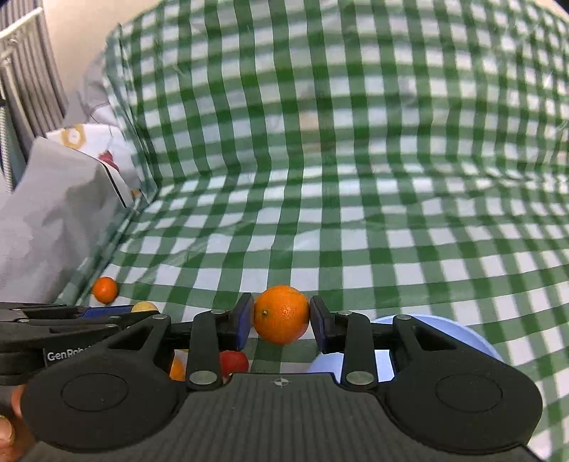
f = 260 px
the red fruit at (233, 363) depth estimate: 0.214 m.
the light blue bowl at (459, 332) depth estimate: 0.195 m.
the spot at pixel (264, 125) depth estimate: 0.451 m.
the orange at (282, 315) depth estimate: 0.123 m.
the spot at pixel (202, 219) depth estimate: 0.419 m.
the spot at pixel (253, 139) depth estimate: 0.466 m.
